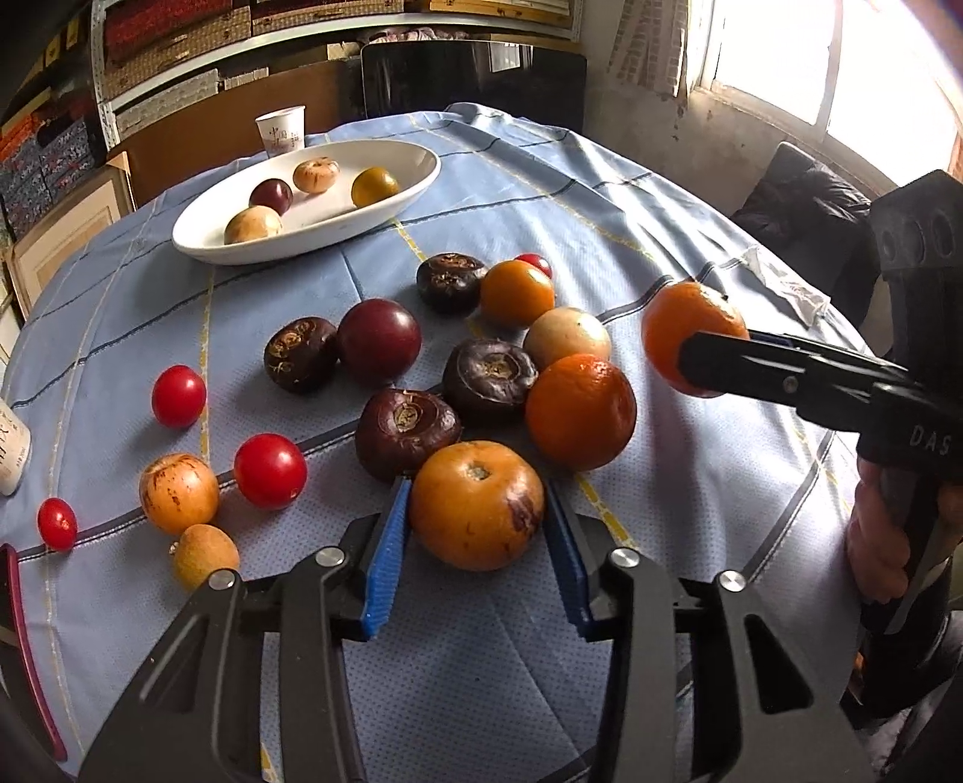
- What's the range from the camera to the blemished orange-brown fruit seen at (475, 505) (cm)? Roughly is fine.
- 10 centimetres
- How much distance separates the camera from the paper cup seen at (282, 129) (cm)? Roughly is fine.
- 35 centimetres
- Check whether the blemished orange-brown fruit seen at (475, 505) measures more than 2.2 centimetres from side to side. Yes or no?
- yes
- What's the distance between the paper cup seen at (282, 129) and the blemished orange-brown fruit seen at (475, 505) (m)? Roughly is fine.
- 0.53 metres
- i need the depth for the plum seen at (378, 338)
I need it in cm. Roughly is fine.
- 15 centimetres
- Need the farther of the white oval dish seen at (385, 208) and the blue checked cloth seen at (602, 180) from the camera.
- the blue checked cloth
